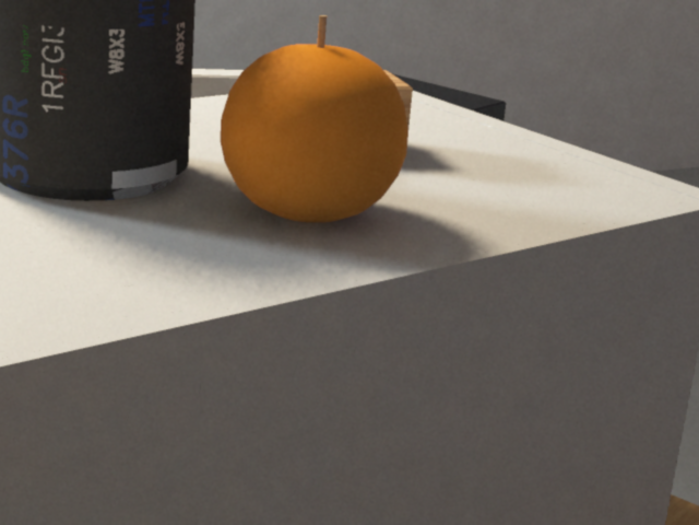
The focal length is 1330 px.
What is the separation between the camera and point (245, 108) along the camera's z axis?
1.374 feet

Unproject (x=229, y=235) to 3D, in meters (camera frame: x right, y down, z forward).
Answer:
(-0.038, -0.009, 0.425)

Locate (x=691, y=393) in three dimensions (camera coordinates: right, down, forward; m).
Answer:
(0.731, 0.279, 2.858)

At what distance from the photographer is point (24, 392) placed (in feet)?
1.083

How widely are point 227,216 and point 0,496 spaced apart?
0.458ft

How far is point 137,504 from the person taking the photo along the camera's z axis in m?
0.366

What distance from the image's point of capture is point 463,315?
0.428 meters

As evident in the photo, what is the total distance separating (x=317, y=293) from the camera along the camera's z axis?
0.385m

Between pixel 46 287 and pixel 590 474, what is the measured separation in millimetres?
232

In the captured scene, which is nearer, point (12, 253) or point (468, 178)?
point (12, 253)

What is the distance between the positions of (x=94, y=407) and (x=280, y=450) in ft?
0.228

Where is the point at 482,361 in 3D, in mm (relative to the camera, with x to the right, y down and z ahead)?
(44, 33, 441)

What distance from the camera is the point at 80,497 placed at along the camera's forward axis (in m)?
0.352

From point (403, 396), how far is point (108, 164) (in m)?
0.123

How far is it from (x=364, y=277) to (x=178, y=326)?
69mm

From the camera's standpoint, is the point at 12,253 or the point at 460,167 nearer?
the point at 12,253

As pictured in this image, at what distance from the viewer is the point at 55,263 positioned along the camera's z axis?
1.281ft

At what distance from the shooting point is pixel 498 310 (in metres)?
0.438

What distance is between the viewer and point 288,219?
17.28 inches

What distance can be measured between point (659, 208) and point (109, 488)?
0.237 metres
